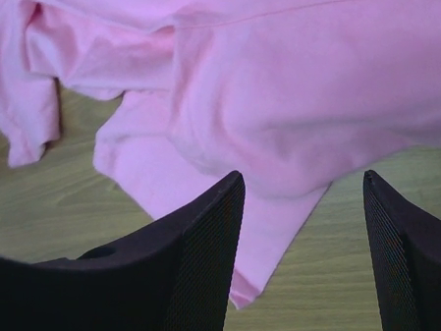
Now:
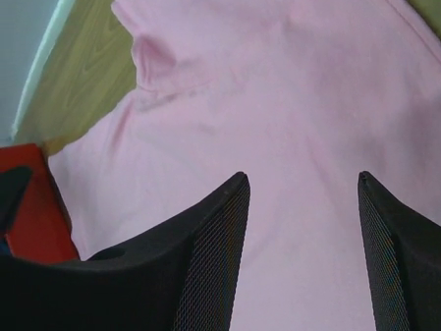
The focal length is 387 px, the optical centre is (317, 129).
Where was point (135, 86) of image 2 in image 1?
out of view
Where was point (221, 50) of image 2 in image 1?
out of view
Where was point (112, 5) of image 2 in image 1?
out of view
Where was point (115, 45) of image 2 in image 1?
out of view
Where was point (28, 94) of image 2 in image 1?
out of view
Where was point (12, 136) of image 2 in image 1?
out of view
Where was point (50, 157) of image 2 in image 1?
out of view
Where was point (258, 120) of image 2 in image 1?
out of view
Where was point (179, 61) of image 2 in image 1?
out of view
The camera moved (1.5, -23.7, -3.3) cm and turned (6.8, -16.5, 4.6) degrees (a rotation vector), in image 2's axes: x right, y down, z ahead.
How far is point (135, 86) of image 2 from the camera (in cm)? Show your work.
In image 1: out of view, so can't triangulate
Estimated depth ≈ 37.2 cm
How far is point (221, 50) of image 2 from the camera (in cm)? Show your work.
In image 1: out of view, so can't triangulate
Estimated depth ≈ 27.8 cm
